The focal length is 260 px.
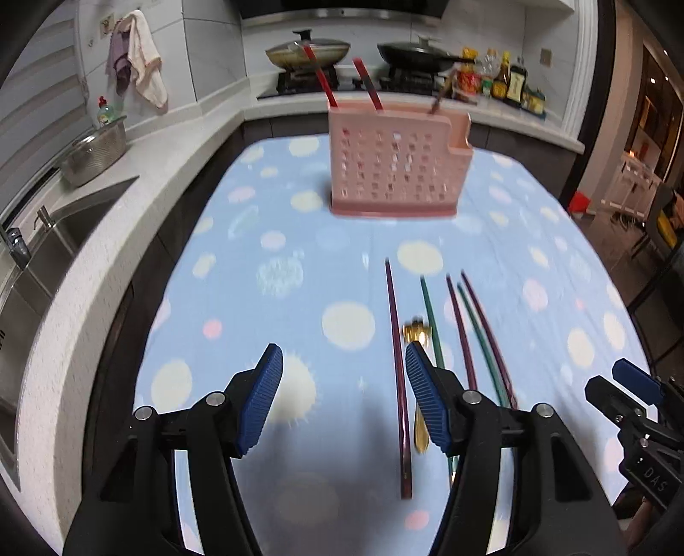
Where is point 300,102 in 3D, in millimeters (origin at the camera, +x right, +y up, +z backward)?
(-118, 493, -618)

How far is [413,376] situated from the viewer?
10.1cm

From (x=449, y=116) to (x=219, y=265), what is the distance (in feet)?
1.16

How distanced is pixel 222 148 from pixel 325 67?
55.8 cm

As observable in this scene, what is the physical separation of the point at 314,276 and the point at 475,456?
0.795ft

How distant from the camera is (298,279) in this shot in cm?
27.3

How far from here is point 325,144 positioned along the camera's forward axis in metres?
0.47

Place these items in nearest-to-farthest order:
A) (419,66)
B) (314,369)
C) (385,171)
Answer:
(314,369) → (385,171) → (419,66)

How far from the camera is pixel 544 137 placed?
65.5cm

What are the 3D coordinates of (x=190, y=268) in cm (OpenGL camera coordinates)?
(-18.4, 1.1, -28.1)

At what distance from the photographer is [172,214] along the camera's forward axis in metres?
0.36

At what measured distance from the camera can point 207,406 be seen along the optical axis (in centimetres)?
6.9

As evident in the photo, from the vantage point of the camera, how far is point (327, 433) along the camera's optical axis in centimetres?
17.9

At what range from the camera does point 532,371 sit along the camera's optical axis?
20.0 cm

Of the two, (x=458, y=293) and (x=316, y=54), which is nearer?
(x=458, y=293)

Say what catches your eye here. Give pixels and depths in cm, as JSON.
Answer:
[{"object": "gold spoon", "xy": [421, 436], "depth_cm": 17.3}, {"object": "pink perforated plastic utensil holder", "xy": [393, 167], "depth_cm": 29.2}, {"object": "blue polka-dot tablecloth", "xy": [274, 240], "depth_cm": 31.1}]

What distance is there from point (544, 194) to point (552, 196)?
2.317 feet

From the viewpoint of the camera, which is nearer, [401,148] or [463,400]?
[463,400]
